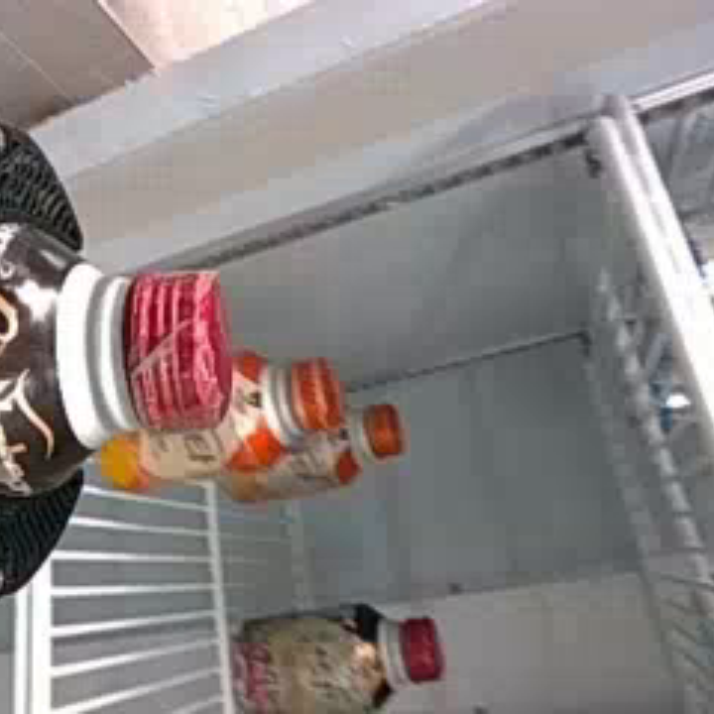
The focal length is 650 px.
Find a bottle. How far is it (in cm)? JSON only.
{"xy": [319, 661], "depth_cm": 38.9}
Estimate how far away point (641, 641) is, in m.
0.47
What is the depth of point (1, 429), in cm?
12.4
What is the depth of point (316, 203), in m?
0.32
